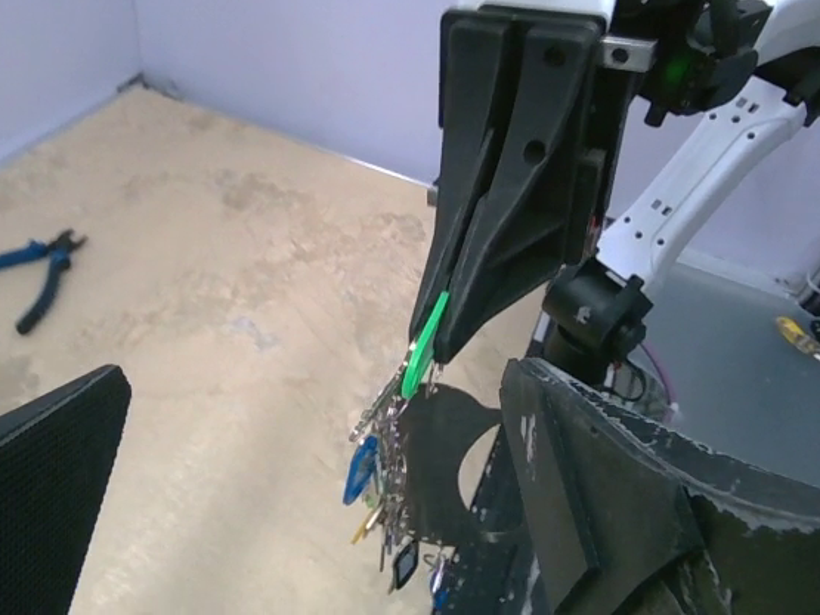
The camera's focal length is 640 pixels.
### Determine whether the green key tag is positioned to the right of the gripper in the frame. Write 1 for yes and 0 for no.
1

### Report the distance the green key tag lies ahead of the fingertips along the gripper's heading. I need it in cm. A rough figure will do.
4 centimetres

